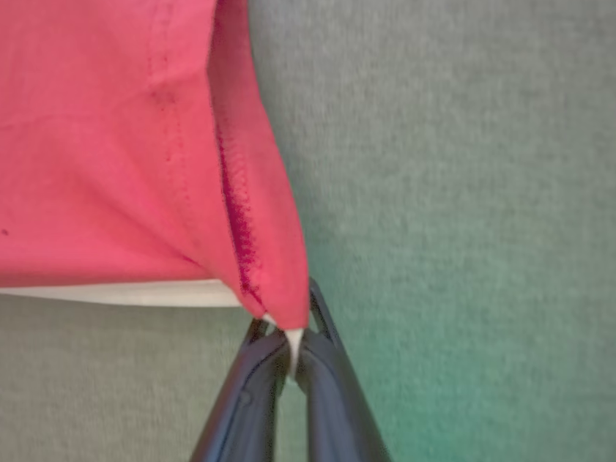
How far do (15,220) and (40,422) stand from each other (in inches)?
3.79

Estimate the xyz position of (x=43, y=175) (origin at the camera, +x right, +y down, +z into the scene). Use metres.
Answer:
(-0.120, -0.025, 0.156)

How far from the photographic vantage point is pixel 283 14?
15.2cm

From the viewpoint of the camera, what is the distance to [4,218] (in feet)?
0.52

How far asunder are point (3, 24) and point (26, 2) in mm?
16

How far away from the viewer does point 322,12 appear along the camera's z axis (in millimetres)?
148

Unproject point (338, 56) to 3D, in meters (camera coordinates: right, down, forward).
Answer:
(0.012, -0.070, 0.143)

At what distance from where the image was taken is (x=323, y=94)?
0.14 metres

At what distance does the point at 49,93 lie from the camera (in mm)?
157

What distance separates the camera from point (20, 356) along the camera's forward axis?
16.7 centimetres

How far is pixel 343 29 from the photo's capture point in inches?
5.68

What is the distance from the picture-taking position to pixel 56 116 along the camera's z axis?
15.6cm

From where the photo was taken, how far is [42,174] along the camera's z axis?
0.16 metres

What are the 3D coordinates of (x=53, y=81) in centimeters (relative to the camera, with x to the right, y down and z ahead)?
(-11.7, -6.9, 15.7)
